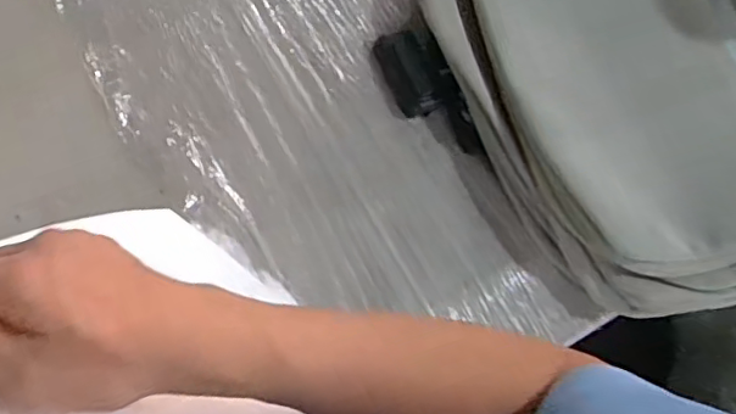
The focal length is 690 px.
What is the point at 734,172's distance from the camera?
30.08 inches

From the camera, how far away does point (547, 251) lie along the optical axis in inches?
30.52

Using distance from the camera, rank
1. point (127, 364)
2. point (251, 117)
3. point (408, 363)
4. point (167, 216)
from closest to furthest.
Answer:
point (127, 364) < point (408, 363) < point (167, 216) < point (251, 117)

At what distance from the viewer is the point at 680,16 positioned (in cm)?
84.7

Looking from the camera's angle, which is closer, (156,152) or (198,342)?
(198,342)

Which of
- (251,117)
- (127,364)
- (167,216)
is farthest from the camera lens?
(251,117)

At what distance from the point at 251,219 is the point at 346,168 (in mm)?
124

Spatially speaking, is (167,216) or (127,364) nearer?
(127,364)

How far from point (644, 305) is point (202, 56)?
54.7 centimetres

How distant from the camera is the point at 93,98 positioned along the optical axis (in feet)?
2.49

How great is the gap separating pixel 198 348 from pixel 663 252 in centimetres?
55.2

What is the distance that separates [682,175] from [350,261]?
1.128 feet

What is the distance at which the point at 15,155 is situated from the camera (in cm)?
74.2

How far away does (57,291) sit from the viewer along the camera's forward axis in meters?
0.32

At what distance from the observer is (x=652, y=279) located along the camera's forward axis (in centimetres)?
74.2

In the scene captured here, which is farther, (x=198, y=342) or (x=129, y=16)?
(x=129, y=16)

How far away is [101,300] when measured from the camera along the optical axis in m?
0.33

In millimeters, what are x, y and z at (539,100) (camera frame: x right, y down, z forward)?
(177, -116, 760)

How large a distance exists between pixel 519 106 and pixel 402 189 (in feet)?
0.51

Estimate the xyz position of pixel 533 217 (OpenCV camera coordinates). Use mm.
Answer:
(170, 8, 774)

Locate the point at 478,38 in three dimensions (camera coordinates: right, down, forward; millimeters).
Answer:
(121, -194, 796)

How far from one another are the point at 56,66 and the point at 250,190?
28.2 cm

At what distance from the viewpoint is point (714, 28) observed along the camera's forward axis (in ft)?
2.71
